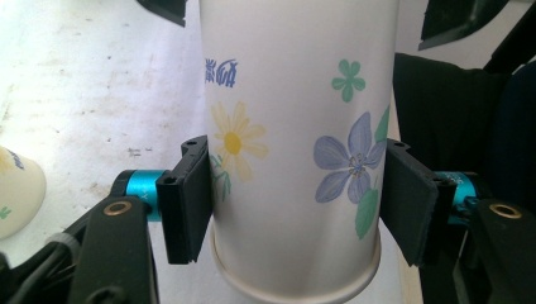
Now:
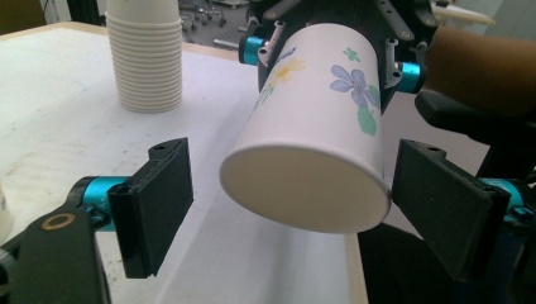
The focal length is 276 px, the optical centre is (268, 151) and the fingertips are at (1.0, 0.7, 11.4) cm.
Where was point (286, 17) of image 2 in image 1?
out of view
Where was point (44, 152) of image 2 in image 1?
[25, 81]
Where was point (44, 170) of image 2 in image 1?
[37, 104]
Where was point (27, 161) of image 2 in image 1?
[14, 97]
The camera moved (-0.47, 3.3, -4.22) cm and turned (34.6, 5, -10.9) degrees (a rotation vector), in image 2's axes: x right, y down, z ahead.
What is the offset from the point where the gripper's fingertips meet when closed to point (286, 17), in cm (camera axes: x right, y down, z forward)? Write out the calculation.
Match in image 1: out of view, so can't triangulate
Depth by eye ≈ 15.6 cm
Right of the camera = (x - centre x) · depth / focal length = (286 - 268) · 15.6 / 276 = 1.0 cm
Down from the camera = (y - centre y) · depth / focal length = (17 - 151) · 15.6 / 276 = -7.6 cm
From the fingertips = (right, down, depth) - fingertips = (1.0, -7.6, 15.6) - (1.0, 0.7, 11.4) = (0.0, -8.3, 4.2) cm
Would closing now pinch that exact spot? no
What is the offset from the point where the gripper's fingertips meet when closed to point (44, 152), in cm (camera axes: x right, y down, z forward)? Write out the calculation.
Match in image 1: (25, 81)
Lens distortion: small
Without the rotation = (25, 81) rotated by (-34.6, -5, 10.9) degrees = (-13, 201)
Parallax in x = -13 - 44 = -57 px
Pixels from centre = -13 - 268 = -281 px
Depth = (focal length · move right - pixels from centre · move ahead) / parallax = (276 · (-0.47) - (-281) · (-4.22)) / (-57) = (-129.72 - 1185.82) / (-57) = -1315.54 / (-57) = 23.1 cm
Right of the camera ≈ -18.9 cm
Down from the camera ≈ 0.1 cm
From the fingertips = (right, down, depth) - fingertips = (-18.9, 0.1, 23.1) - (1.0, 0.7, 11.4) = (-19.9, -0.6, 11.7) cm
Would closing now pinch that exact spot? no
